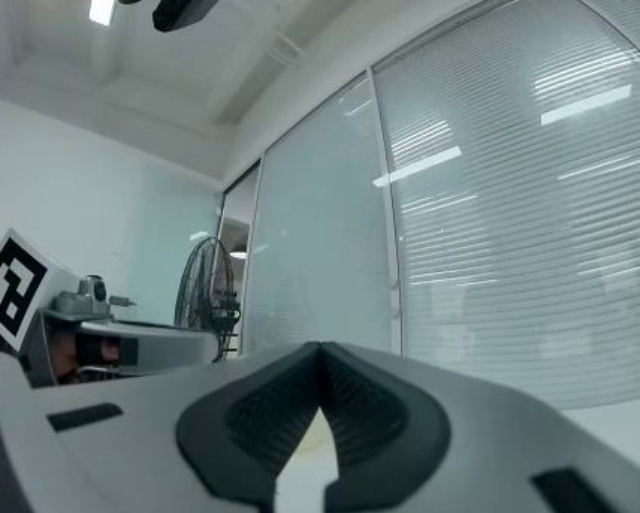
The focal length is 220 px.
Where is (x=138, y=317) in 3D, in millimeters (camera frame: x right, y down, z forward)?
(-1567, 562, 1635)

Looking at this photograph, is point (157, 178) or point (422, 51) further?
point (157, 178)

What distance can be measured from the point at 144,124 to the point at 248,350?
8.440 feet

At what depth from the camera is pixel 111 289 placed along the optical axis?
153.0 centimetres

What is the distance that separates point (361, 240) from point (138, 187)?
86.42 inches

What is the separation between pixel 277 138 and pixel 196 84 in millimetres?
1633

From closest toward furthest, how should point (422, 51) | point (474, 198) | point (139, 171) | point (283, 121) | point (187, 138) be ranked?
point (474, 198)
point (422, 51)
point (283, 121)
point (139, 171)
point (187, 138)

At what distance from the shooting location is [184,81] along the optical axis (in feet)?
6.431

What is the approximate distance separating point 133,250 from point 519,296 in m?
2.506

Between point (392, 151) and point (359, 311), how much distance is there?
2.142 feet

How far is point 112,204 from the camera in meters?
1.607

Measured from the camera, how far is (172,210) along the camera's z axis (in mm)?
1971

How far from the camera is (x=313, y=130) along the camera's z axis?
1282 mm

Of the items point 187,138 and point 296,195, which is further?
point 187,138

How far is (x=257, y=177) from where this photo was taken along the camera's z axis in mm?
1689

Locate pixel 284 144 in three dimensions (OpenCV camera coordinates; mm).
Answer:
(-257, -813, 1510)

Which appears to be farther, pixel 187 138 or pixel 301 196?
pixel 187 138

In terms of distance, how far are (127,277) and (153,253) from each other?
1.029 feet

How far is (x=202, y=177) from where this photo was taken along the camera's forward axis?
7.298 feet

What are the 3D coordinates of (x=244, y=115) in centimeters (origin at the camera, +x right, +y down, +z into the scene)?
(-96.4, -176.6, 245.9)

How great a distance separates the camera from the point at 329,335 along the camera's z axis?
913 millimetres

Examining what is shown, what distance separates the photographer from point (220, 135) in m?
2.469

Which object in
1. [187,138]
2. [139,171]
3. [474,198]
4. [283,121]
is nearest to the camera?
[474,198]
